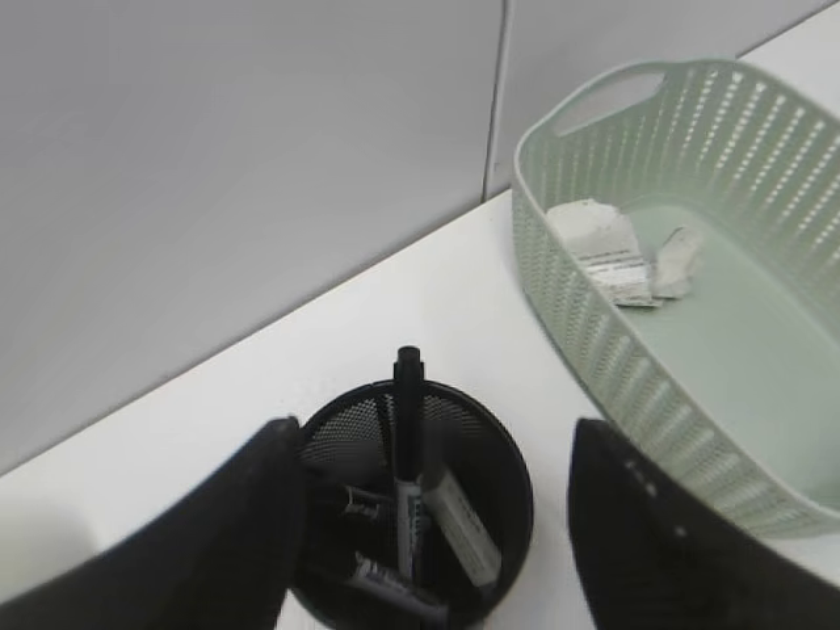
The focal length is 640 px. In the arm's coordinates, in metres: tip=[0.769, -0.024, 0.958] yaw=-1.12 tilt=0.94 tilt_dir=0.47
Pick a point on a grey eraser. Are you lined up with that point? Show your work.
Grey eraser: at (462, 526)
Where the gripper would land, going straight down: (434, 574)
Gap right in the picture ≈ 0.009 m
Gap up in the picture ≈ 0.012 m
Picture right, in the arm's axes = (cos(yaw), sin(yaw)) = (cos(-1.12), sin(-1.12)) = (0.436, -0.900)
Picture up, in the arm's axes = (-sin(yaw), cos(yaw)) = (0.900, 0.436)
Move = gap right · picture right + gap up · picture up = 0.009 · (0.436, -0.900) + 0.012 · (0.900, 0.436) = (0.015, -0.003) m
Target = tip + move = (0.769, -0.024) + (0.015, -0.003) = (0.784, -0.027) m
Length of the move = √(0.015² + (-0.003)²) = 0.015 m
Lined up (within 0.02 m)? 0.015 < 0.02, so yes
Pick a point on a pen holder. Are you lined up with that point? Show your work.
Pen holder: at (505, 452)
Where the gripper would land, going straight down: (434, 574)
Gap right in the picture ≈ 0.024 m
Gap up in the picture ≈ 0.035 m
Picture right, in the arm's axes = (cos(yaw), sin(yaw)) = (cos(-1.12), sin(-1.12)) = (0.436, -0.900)
Picture up, in the arm's axes = (-sin(yaw), cos(yaw)) = (0.900, 0.436)
Move = gap right · picture right + gap up · picture up = 0.024 · (0.436, -0.900) + 0.035 · (0.900, 0.436) = (0.042, -0.006) m
Target = tip + move = (0.769, -0.024) + (0.042, -0.006) = (0.811, -0.030) m
Length of the move = √(0.042² + (-0.006)²) = 0.042 m
Lined up (within 0.02 m)? 0.042 ≥ 0.02, so no
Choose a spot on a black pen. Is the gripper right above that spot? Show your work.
Black pen: at (406, 446)
Where the gripper would land, going straight down: (434, 574)
Gap right in the picture ≈ -0.009 m
Gap up in the picture ≈ 0.038 m
Picture right, in the arm's axes = (cos(yaw), sin(yaw)) = (cos(-1.12), sin(-1.12)) = (0.436, -0.900)
Picture up, in the arm's axes = (-sin(yaw), cos(yaw)) = (0.900, 0.436)
Move = gap right · picture right + gap up · picture up = -0.009 · (0.436, -0.900) + 0.038 · (0.900, 0.436) = (0.030, 0.025) m
Target = tip + move = (0.769, -0.024) + (0.030, 0.025) = (0.799, 0.001) m
Length of the move = √(0.030² + 0.025²) = 0.039 m
Lined up (within 0.02 m)? 0.039 ≥ 0.02, so no
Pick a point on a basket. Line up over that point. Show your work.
Basket: at (734, 407)
Where the gripper would land, going straight down: (434, 574)
Gap right in the picture ≈ 0.148 m
Gap up in the picture ≈ 0.092 m
Picture right, in the arm's axes = (cos(yaw), sin(yaw)) = (cos(-1.12), sin(-1.12)) = (0.436, -0.900)
Picture up, in the arm's axes = (-sin(yaw), cos(yaw)) = (0.900, 0.436)
Move = gap right · picture right + gap up · picture up = 0.148 · (0.436, -0.900) + 0.092 · (0.900, 0.436) = (0.147, -0.093) m
Target = tip + move = (0.769, -0.024) + (0.147, -0.093) = (0.916, -0.117) m
Length of the move = √(0.147² + (-0.093)²) = 0.174 m
Already lined up (within 0.02 m)? 0.174 ≥ 0.02, so no
